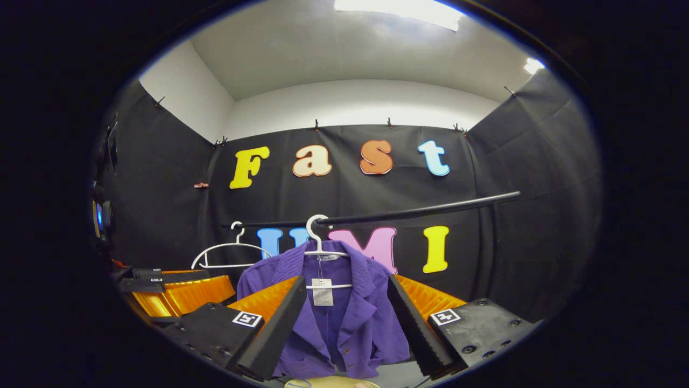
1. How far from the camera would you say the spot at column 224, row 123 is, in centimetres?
Roughly 154.5 centimetres.
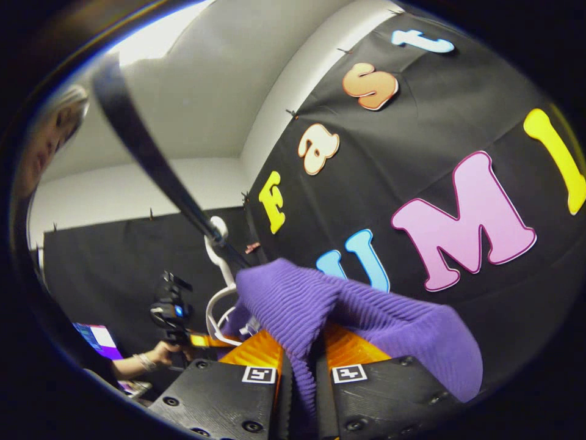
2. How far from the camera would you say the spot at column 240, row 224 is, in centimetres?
Roughly 134.6 centimetres.
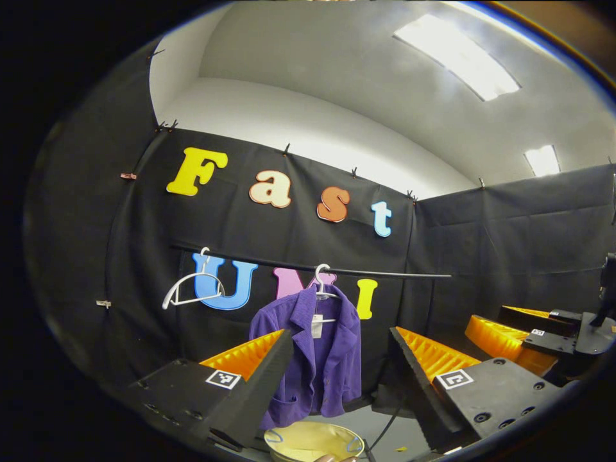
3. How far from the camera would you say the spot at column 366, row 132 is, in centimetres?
Roughly 194.1 centimetres.
